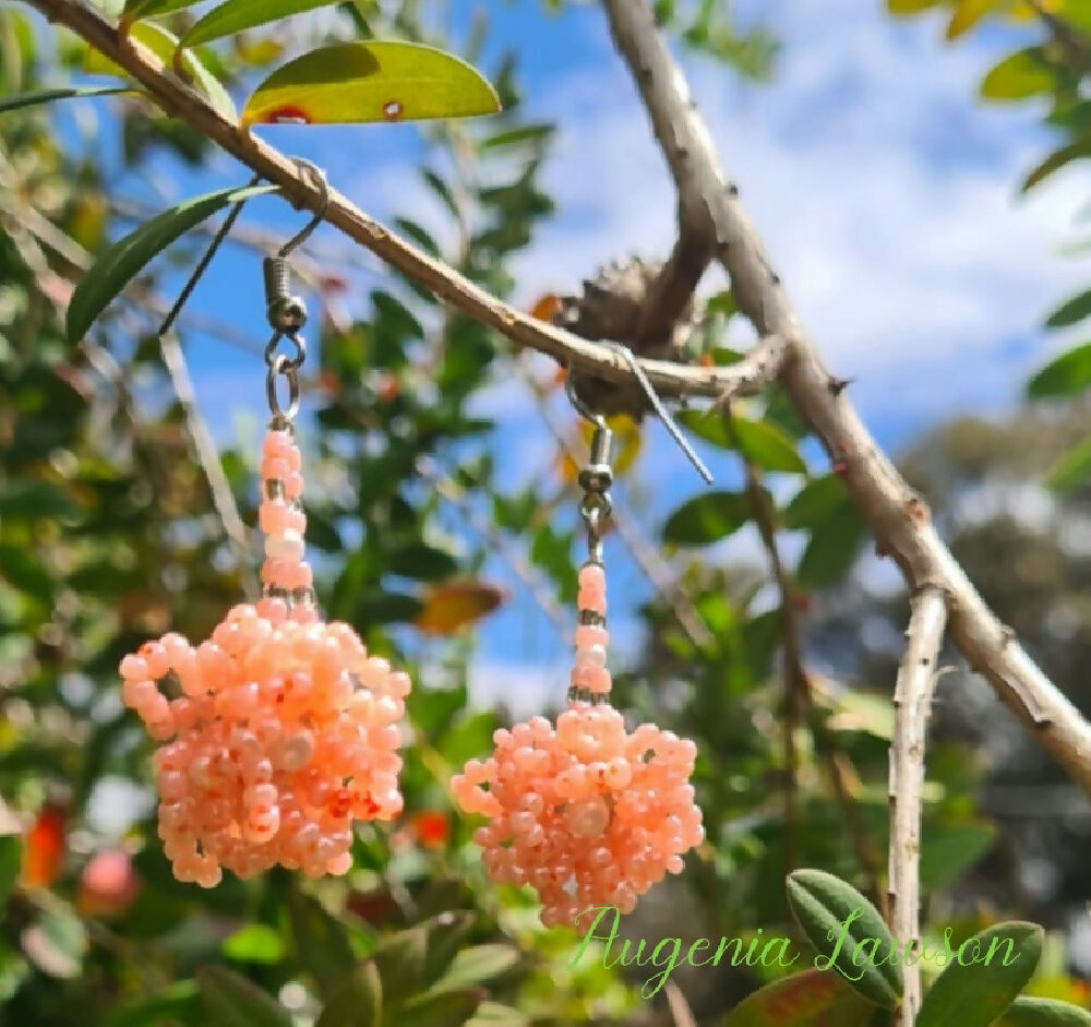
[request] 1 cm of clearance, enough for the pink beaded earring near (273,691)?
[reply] No.
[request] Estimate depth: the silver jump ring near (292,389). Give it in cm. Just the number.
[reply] 15.4
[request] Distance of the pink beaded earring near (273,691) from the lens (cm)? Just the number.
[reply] 14.1
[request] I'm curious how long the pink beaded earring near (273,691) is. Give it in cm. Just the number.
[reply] 5.4
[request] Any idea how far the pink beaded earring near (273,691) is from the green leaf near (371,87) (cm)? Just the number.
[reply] 4.7
